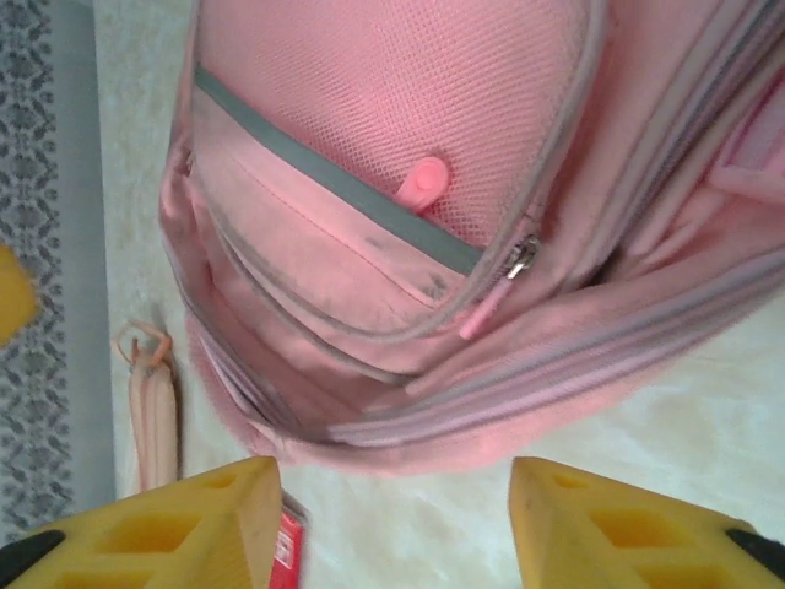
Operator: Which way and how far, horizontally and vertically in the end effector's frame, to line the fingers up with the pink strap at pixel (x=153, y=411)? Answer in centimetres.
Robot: To line the gripper up with the pink strap at pixel (x=153, y=411) in its own frame, it should move 21.3 cm to the left and 20.4 cm down.
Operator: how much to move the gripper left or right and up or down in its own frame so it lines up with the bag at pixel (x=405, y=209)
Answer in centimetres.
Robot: The sideways and vertical offset from the gripper's axis to the bag at pixel (x=405, y=209) is 0.4 cm to the right and 2.9 cm up.
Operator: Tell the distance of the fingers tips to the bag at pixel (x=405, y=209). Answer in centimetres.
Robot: Measured at the fingertips, my distance to the bag at pixel (x=405, y=209) is 9.5 cm.
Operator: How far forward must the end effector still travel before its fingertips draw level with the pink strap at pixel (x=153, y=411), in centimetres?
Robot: The pink strap at pixel (x=153, y=411) lies ahead of the gripper tips, along the gripper axis, by 27.5 cm.
